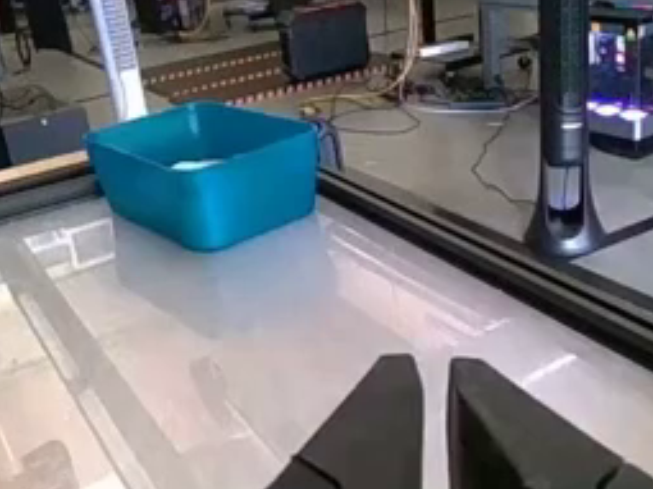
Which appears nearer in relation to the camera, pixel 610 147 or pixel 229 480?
pixel 229 480

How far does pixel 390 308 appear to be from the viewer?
0.495 meters

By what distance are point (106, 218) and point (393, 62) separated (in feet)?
12.628

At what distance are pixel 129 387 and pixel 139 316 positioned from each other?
3.41 inches

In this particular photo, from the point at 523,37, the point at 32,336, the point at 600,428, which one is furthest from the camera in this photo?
the point at 523,37

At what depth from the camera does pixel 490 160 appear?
316.9 centimetres

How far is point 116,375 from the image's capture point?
0.465m

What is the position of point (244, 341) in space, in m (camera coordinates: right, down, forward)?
(-0.047, 0.056, 0.481)

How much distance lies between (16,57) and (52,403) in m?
4.310

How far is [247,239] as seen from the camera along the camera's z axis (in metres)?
0.621

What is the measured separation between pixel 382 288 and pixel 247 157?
149mm

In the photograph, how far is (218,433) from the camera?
400mm

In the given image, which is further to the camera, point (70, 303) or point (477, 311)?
point (70, 303)

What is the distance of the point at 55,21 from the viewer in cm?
425.2

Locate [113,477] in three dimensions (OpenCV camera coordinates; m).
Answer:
(-0.097, 0.106, 0.378)

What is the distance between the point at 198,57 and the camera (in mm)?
4690

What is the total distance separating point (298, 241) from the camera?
61.1cm

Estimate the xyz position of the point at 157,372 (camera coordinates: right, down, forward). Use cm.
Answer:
(-9.3, 7.1, 46.2)

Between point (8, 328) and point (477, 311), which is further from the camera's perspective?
point (8, 328)

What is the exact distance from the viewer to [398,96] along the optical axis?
13.283ft

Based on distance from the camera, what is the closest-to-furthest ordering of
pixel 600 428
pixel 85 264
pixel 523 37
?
pixel 600 428 < pixel 85 264 < pixel 523 37

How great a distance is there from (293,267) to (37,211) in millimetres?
297

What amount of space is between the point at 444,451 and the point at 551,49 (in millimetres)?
2107
